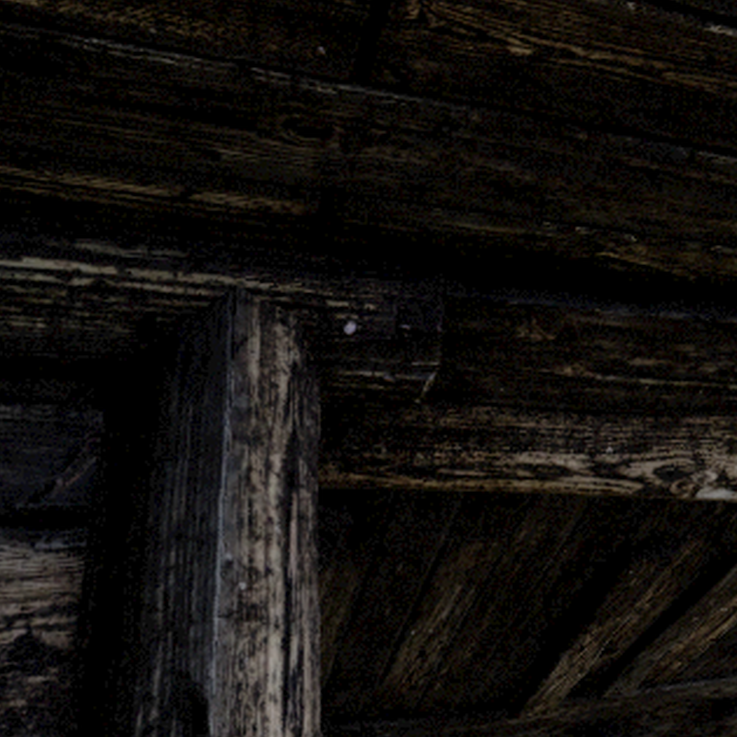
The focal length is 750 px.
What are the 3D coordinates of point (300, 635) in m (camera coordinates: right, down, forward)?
(-0.10, 0.45, 1.49)

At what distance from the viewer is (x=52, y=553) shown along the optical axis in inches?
63.5

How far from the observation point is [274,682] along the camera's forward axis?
143 cm

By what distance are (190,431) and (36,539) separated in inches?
13.2

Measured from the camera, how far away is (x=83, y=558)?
162cm

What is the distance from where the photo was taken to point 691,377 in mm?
2128

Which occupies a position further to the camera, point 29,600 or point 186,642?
point 29,600

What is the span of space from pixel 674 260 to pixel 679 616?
219 cm

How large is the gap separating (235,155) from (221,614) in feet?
2.66

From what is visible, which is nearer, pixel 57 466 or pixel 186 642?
pixel 186 642

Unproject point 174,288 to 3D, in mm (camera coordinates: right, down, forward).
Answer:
(-398, -185, 1677)

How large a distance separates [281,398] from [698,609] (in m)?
2.60

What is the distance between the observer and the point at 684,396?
7.18 ft

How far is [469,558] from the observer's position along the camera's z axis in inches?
115

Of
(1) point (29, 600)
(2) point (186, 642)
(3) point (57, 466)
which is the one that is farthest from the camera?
(3) point (57, 466)

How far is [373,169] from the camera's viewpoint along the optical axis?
150 centimetres

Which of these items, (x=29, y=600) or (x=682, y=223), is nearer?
(x=29, y=600)

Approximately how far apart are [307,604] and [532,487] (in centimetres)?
101

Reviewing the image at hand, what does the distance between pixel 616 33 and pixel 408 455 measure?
4.30 ft

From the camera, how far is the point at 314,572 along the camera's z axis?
1.58 m

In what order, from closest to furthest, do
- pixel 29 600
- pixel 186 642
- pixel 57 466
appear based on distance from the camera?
pixel 186 642 < pixel 29 600 < pixel 57 466

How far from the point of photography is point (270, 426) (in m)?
1.60

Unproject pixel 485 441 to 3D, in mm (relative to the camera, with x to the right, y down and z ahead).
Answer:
(350, 192, 2204)
